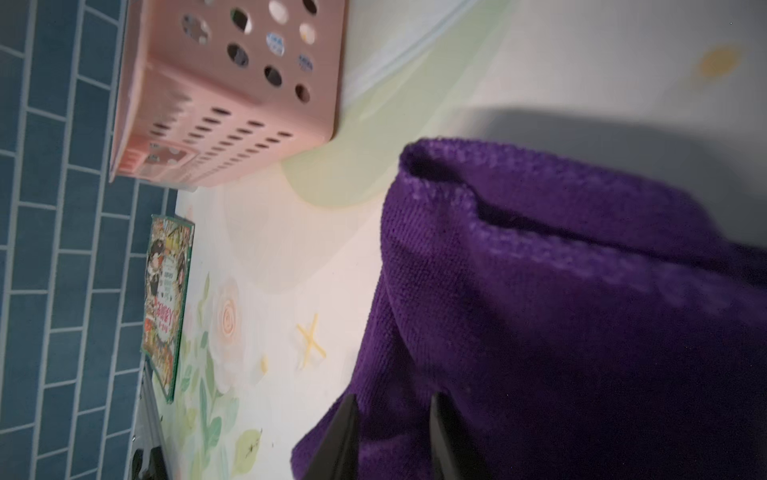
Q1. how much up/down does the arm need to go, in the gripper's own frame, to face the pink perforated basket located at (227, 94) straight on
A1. 91 mm up.

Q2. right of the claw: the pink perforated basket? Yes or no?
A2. No.

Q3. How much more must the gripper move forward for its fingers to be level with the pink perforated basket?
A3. 61 mm.

